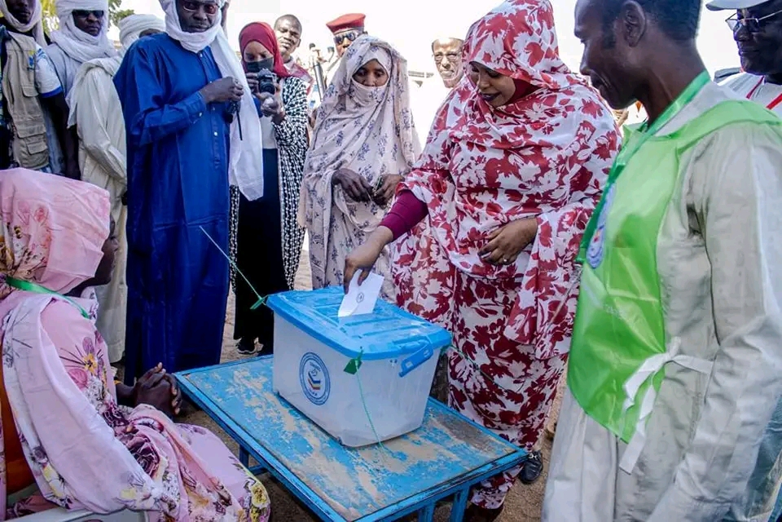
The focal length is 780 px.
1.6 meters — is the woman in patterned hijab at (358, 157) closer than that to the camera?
no
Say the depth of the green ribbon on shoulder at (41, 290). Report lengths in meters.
1.818 meters
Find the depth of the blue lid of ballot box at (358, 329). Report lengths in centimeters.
192.8 centimeters
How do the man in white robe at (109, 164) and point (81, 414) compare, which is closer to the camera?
point (81, 414)
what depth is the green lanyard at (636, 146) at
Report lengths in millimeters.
1597 millimeters
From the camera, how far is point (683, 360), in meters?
1.445 meters
